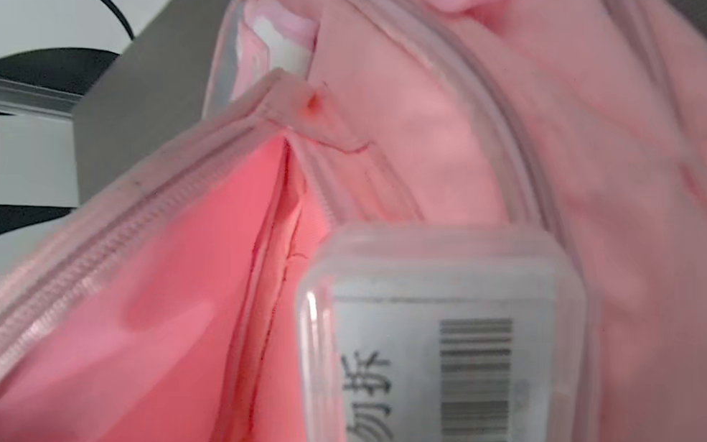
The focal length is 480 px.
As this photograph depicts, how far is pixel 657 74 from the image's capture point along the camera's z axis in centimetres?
17.9

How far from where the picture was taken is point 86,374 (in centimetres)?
12.7

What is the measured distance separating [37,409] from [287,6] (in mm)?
174

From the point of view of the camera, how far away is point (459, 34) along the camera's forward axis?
0.590 ft

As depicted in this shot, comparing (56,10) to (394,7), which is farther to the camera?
(56,10)

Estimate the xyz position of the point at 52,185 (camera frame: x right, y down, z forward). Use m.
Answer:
(-0.414, -0.048, 0.780)

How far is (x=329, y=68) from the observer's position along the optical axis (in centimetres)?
20.0

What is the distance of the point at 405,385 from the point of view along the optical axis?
0.063 m

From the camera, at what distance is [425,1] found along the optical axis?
0.625 feet

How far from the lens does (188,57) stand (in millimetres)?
554

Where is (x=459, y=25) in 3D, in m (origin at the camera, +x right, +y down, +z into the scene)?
(0.043, -0.072, 0.186)

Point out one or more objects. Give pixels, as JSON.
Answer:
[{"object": "clear plastic box", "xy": [433, 376]}]

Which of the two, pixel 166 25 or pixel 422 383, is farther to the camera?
pixel 166 25

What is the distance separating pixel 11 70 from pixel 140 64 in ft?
0.669

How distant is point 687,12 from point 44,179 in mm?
816

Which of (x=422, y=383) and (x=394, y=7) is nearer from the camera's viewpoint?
(x=422, y=383)

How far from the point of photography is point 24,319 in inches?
4.03

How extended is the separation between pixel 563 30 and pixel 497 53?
3.6 cm
